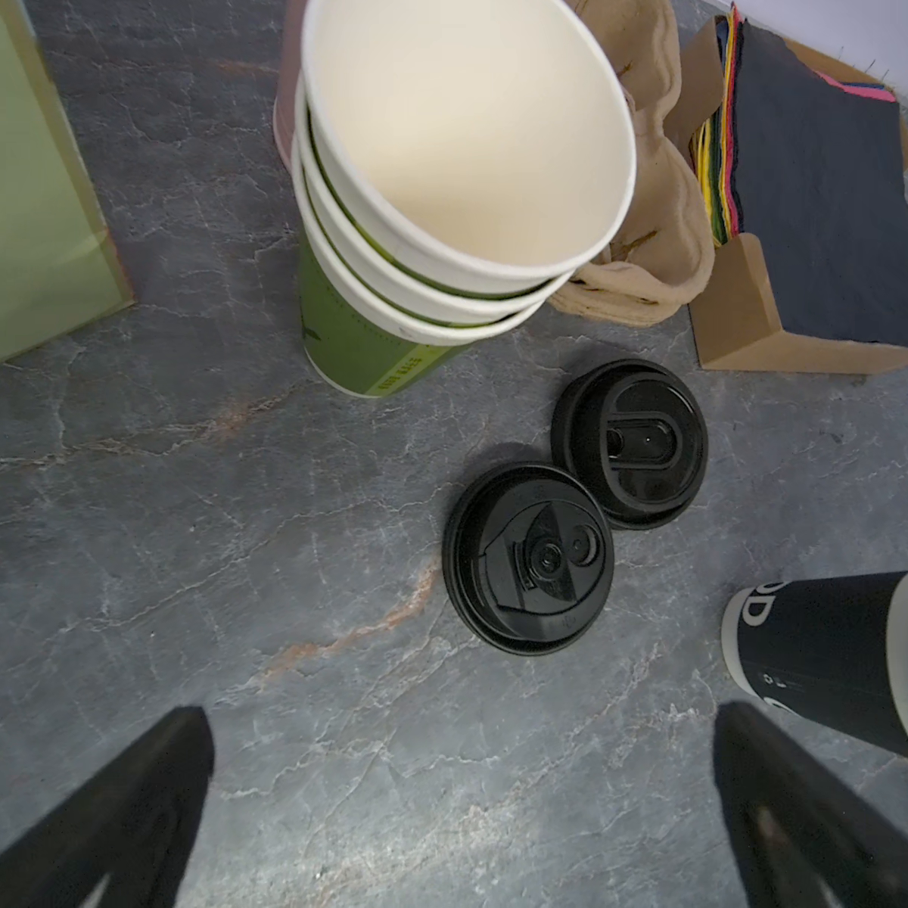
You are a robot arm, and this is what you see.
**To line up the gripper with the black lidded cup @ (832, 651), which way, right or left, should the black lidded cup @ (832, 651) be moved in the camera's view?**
left

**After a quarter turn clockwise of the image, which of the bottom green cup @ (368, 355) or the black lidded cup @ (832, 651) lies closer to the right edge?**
the bottom green cup

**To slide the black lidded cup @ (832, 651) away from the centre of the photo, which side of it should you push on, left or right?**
left

